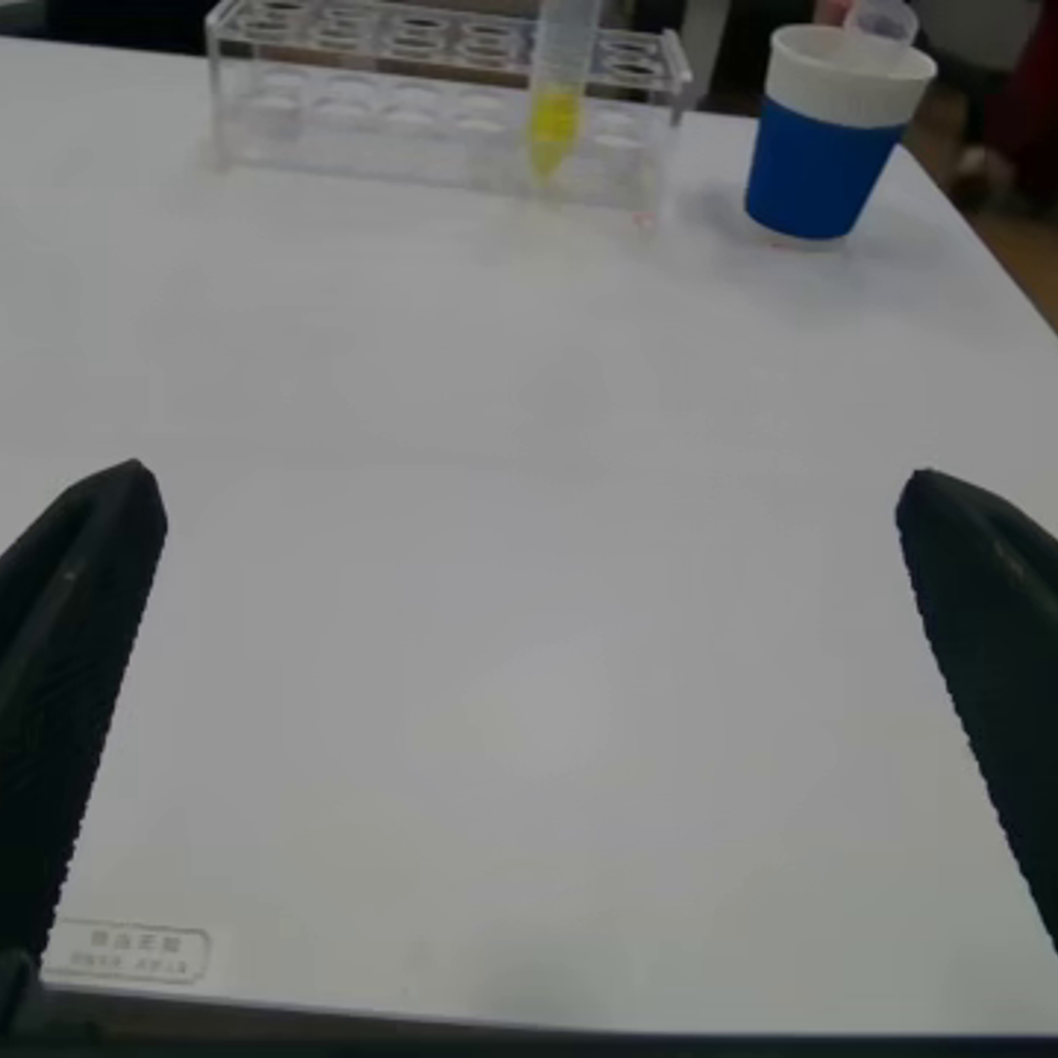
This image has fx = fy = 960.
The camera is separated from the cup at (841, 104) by 43.8 centimeters.
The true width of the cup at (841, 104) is 6.3 centimeters.
